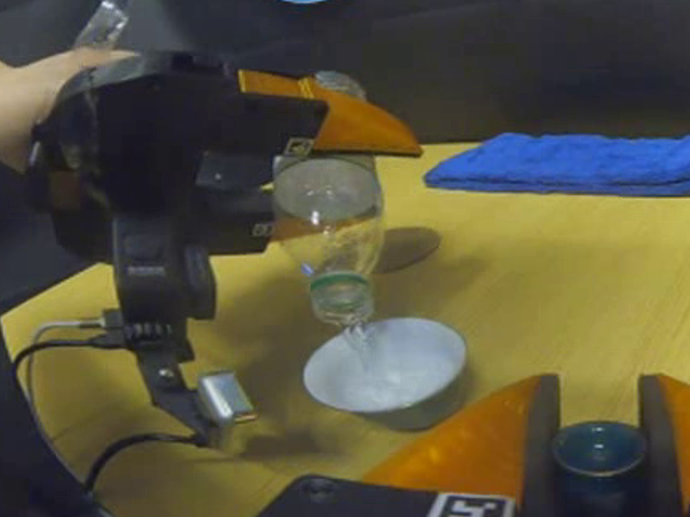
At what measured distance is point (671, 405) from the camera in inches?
4.09

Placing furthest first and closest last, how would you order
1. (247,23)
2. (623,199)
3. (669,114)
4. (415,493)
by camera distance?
(247,23) → (669,114) → (623,199) → (415,493)

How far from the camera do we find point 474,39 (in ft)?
2.045

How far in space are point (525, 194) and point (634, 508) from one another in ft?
1.639

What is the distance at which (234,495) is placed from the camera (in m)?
0.277

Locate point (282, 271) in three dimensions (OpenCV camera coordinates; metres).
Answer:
(-0.068, 0.016, 0.545)

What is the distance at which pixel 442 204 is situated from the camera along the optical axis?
591 mm

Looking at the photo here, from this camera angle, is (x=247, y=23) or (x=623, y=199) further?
(x=247, y=23)

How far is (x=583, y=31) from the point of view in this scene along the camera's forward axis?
1.701 ft

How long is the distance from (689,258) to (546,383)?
0.924 feet

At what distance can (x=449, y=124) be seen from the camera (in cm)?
75.8

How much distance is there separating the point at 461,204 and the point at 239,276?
0.273 m

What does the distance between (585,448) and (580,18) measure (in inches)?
23.71

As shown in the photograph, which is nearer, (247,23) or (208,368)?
(208,368)

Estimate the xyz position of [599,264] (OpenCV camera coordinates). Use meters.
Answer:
(0.198, 0.008, 0.366)

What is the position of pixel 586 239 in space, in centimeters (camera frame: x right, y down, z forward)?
(21.0, -1.7, 41.0)

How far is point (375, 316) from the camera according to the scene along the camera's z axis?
418 mm

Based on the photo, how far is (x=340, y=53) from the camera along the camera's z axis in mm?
787

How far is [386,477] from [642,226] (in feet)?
1.309

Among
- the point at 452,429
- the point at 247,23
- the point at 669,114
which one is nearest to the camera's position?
the point at 452,429

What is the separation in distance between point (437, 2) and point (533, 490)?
2.292 ft

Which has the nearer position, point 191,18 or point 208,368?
point 208,368

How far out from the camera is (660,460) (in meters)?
0.083
